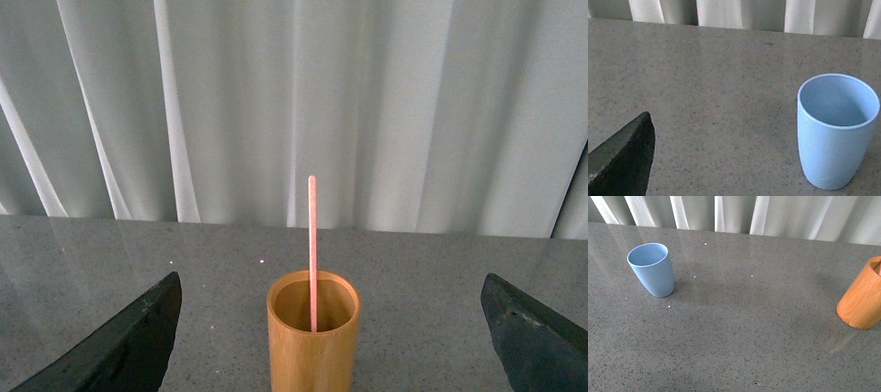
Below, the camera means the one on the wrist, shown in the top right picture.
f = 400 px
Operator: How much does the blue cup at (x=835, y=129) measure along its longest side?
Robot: 11.7 cm
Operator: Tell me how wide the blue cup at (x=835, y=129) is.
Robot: 7.1 cm
